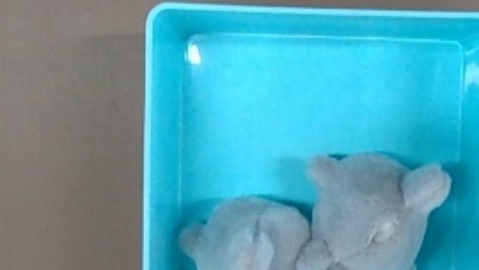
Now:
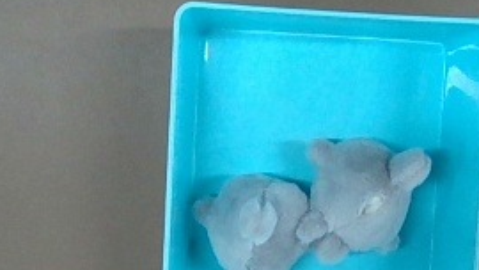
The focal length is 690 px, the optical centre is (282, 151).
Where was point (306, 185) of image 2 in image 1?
[307, 208]
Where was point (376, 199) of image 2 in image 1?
[388, 225]
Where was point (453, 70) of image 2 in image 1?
[473, 72]
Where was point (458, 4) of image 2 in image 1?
out of view
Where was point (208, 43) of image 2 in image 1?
[192, 49]
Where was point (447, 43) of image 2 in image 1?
[466, 41]
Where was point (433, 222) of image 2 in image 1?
[454, 245]
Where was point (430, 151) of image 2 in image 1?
[449, 167]
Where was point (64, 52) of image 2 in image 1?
[30, 64]
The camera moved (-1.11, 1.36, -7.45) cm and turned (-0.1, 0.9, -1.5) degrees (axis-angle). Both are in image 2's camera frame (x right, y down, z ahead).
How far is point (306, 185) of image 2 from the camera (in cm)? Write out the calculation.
Match in image 1: (307, 208)
Lens distortion: small
Without the rotation = (307, 208) rotated by (0.1, -0.9, 1.5) degrees = (295, 207)
Shift in y = 207 − 185 = 22 px
Pixels from centre = 207 − 151 = 56 px
Depth = (focal length × move down − pixels from centre × move ahead) ÷ shift = (690 × 1.36 − 56 × (-7.45)) ÷ 22 = (938.4 − (-417.2)) ÷ 22 = 1355.6 ÷ 22 = 61.6 cm
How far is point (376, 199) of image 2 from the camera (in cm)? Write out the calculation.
Match in image 1: (388, 225)
Lens distortion: small
Without the rotation = (388, 225) rotated by (0.1, -0.9, 1.5) degrees = (375, 226)
Shift in y = 226 − 199 = 27 px
Pixels from centre = 226 − 151 = 75 px
Depth = (focal length × move down − pixels from centre × move ahead) ÷ shift = (690 × 1.36 − 75 × (-7.45)) ÷ 27 = (938.4 − (-558.75)) ÷ 27 = 1497.15 ÷ 27 = 55.5 cm
